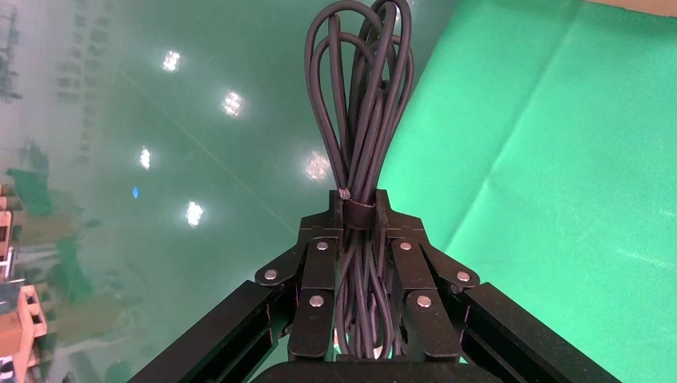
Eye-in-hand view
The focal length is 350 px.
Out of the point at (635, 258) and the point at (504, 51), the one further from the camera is the point at (504, 51).
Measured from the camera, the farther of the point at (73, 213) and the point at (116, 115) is the point at (73, 213).
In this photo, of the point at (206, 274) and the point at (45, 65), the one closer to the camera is the point at (206, 274).
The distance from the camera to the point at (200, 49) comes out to 62cm.
